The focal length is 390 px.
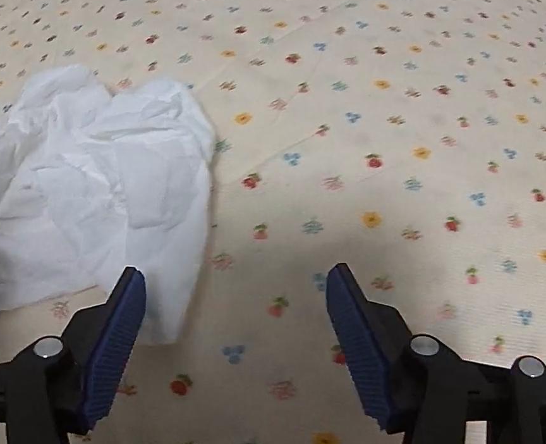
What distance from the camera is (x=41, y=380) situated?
0.063 m

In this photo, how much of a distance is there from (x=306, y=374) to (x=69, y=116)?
5.98 inches

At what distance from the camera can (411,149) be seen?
0.575ft

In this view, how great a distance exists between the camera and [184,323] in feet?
0.442

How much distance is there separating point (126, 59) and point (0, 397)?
204 millimetres

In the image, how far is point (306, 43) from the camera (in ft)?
0.700

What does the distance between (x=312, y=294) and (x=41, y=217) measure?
0.375ft

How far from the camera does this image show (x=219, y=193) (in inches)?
6.38

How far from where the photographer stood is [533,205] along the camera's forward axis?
6.30 inches

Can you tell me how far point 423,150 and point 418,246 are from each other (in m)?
0.052

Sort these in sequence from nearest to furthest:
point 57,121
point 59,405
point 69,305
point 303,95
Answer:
point 59,405, point 69,305, point 57,121, point 303,95

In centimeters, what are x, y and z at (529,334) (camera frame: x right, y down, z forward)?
(10.6, 5.0, 13.0)

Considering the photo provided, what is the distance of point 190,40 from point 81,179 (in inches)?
4.72

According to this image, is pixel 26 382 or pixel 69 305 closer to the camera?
pixel 26 382

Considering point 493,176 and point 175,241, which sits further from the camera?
point 493,176

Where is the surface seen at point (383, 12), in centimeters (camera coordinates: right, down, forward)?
(8.1, -14.2, 23.5)

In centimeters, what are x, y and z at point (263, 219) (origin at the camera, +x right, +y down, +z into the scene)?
(-0.4, -0.1, 15.6)

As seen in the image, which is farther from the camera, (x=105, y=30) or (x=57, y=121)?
(x=105, y=30)

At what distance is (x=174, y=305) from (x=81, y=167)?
71 millimetres

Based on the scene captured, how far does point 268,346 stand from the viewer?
0.433 ft

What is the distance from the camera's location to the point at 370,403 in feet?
0.250

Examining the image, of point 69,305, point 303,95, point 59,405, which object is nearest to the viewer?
point 59,405

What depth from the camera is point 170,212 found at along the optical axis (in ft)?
0.469
